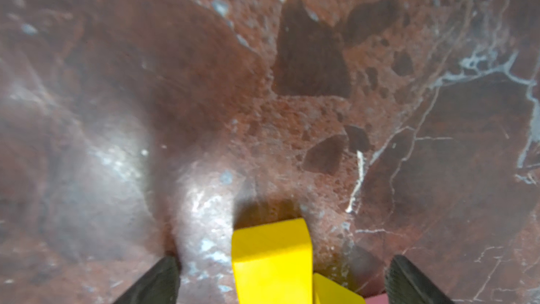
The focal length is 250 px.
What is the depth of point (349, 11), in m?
0.072
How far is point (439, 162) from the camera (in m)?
0.101
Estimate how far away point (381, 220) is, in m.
0.108
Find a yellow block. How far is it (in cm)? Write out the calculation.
Location: (270, 250)
Opposite edges: (237, 293), (311, 281)
Span in pixels = √((311 − 237)² + (293 − 281)²) = 75 px
Actual span ≈ 2.8 cm
Distance from the camera = focal length × actual span / span in pixels = 250 × 2.8 / 75 = 9.3 cm
